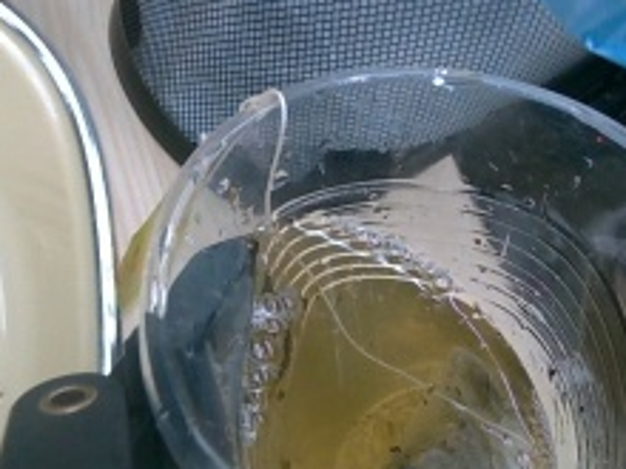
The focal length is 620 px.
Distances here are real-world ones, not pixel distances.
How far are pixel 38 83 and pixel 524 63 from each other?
0.618ft

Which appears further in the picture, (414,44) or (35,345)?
(414,44)

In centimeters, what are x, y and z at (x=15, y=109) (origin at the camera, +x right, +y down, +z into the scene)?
(-5.9, -2.5, 13.0)

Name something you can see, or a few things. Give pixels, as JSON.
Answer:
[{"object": "clear plastic cup", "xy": [439, 325]}]

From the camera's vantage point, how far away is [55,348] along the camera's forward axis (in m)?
0.11

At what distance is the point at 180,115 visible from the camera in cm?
30.7

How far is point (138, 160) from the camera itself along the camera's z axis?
0.995 feet

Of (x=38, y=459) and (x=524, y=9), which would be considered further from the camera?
(x=524, y=9)

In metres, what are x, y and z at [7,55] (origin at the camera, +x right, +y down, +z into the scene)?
(-0.061, -0.036, 0.130)

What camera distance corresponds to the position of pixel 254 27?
0.878ft

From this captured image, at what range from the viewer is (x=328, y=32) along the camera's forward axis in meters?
0.25

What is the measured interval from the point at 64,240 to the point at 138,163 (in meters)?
0.19

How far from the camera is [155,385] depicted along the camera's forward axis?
7.5 cm

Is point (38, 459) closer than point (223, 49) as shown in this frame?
Yes

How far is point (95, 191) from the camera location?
12.3cm

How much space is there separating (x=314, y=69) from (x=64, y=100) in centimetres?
15.4

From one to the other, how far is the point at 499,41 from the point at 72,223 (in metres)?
0.18

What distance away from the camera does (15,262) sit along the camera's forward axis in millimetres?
125
